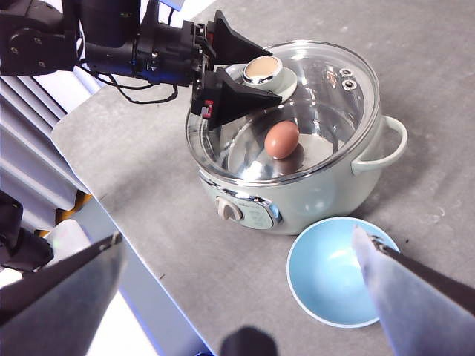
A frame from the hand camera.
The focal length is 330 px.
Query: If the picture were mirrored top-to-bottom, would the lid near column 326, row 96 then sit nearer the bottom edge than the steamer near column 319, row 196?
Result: Yes.
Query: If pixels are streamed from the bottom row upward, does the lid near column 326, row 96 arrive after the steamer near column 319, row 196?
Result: Yes.
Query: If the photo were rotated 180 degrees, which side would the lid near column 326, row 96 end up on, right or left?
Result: Left.
